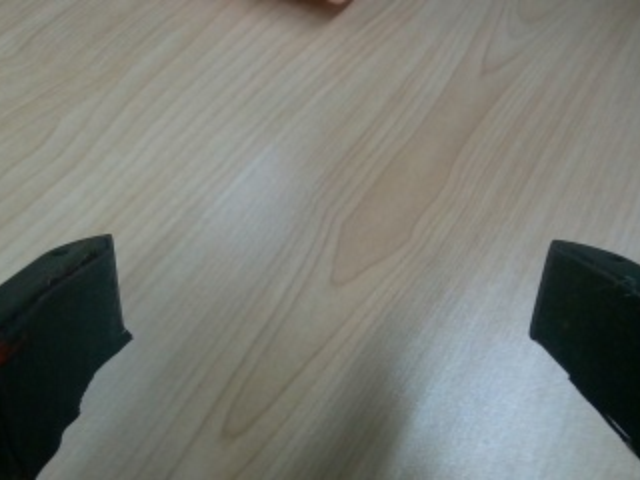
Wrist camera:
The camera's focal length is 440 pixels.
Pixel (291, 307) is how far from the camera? 14.4 cm
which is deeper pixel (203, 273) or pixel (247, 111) Pixel (247, 111)
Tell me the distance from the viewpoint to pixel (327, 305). 14.6 cm
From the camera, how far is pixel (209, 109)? 18.1 cm
